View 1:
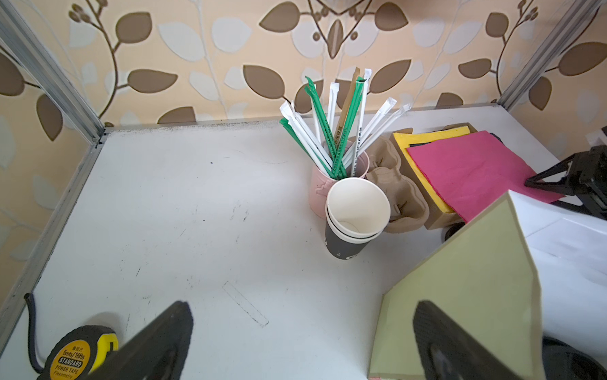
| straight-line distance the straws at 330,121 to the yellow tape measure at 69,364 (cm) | 46 |
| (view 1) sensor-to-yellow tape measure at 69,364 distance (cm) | 28 |
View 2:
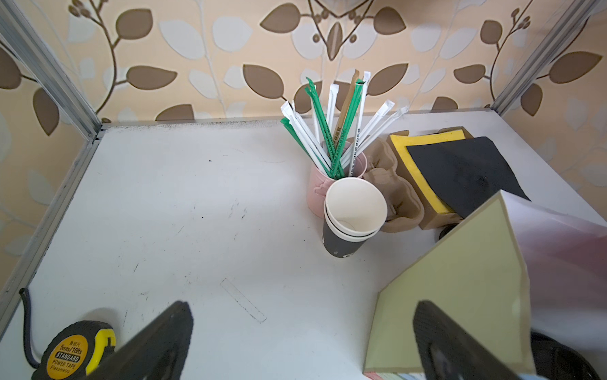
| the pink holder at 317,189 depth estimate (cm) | 39 |
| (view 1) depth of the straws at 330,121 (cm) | 38 |
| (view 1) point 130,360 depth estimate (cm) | 6 |
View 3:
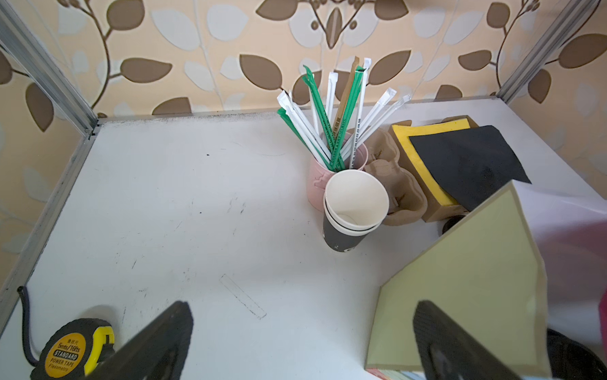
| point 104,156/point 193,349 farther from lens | point 104,156 |
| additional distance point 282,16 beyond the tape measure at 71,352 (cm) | 19 |
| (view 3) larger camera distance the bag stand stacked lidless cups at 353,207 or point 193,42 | point 193,42 |
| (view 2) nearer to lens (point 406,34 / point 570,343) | point 570,343 |
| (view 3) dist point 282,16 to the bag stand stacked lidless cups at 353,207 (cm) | 40 |
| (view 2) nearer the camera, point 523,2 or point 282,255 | point 282,255 |
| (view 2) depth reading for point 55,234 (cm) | 39 |
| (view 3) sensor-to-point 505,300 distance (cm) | 13 |
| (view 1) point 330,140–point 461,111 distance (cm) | 54 |
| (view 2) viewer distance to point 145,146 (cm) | 52 |
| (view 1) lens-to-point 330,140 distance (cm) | 37 |
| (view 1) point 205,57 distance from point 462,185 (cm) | 59 |
